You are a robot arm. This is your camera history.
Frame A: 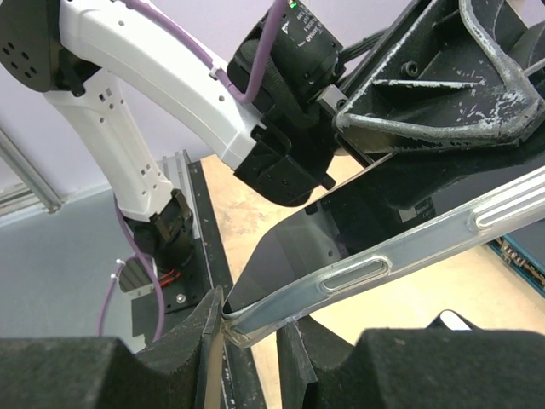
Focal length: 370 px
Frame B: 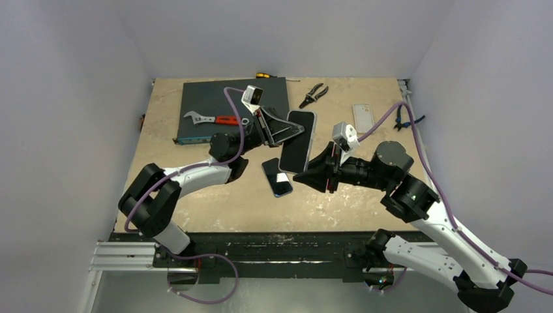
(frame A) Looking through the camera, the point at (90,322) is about 56 centimeters away.
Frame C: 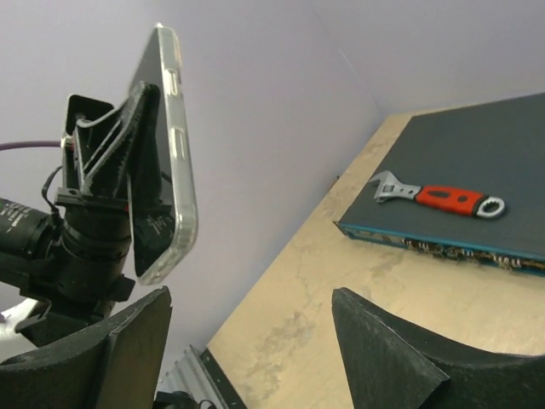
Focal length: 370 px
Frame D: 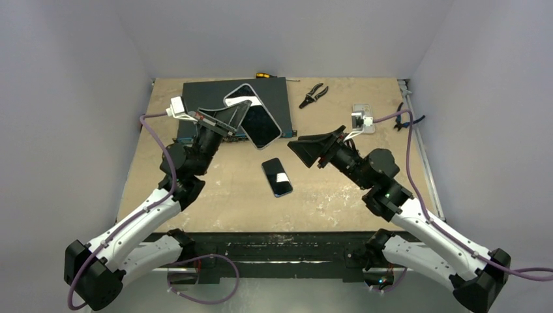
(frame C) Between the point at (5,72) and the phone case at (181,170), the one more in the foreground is the phone case at (181,170).
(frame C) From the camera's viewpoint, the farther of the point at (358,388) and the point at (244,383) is the point at (244,383).
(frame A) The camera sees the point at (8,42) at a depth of 31 centimeters.
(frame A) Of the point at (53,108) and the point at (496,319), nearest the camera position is the point at (496,319).
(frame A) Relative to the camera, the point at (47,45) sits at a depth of 29 centimeters.
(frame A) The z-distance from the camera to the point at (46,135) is 69 centimeters.
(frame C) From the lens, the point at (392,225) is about 59 centimeters away.
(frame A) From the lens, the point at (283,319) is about 11 centimeters away.
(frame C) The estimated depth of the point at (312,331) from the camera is 61 centimeters.
